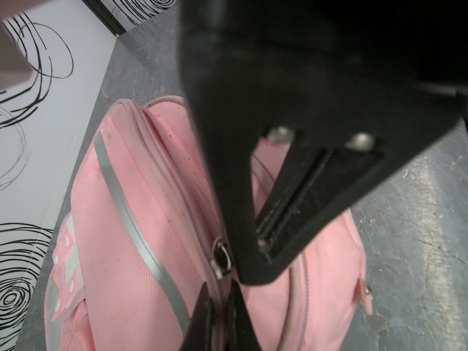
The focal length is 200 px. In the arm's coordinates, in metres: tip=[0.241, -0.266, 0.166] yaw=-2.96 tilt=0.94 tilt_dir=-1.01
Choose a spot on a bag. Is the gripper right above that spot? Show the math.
Bag: at (139, 230)
Going straight down, the gripper lands at: (281, 275)
Offset right in the image: about -0.064 m
Offset up in the image: about 0.031 m
Image right, in the arm's axes = (cos(yaw), sin(yaw)) = (cos(-2.96), sin(-2.96)) = (-0.984, -0.181)
Image up, in the arm's axes = (-sin(yaw), cos(yaw)) = (0.181, -0.984)
Move = offset right * image right + offset up * image up = -0.064 * (-0.984, -0.181) + 0.031 * (0.181, -0.984) = (0.069, -0.019) m
New position = tip + move = (0.241, -0.266) + (0.069, -0.019) = (0.310, -0.285) m
Length of the move = sqrt(0.069^2 + (-0.019)^2) = 0.072 m
Lined up (within 0.02 m)? 0.072 >= 0.02, so no
